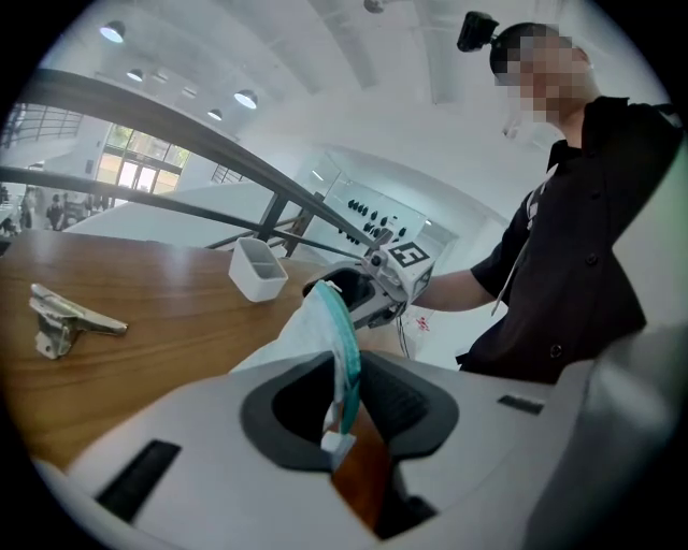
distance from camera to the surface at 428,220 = 363.9 centimetres
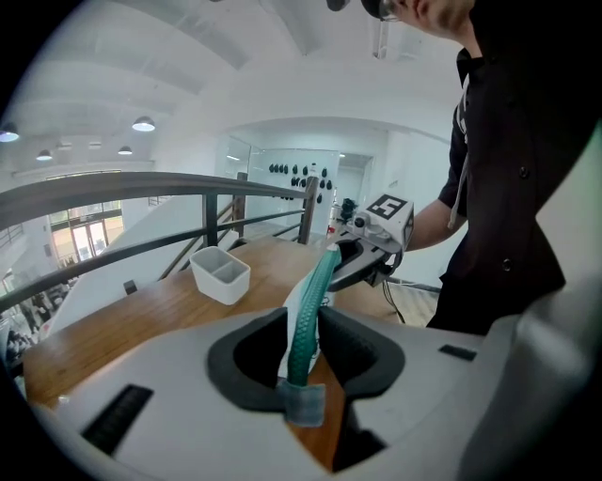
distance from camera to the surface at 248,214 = 449.3 centimetres
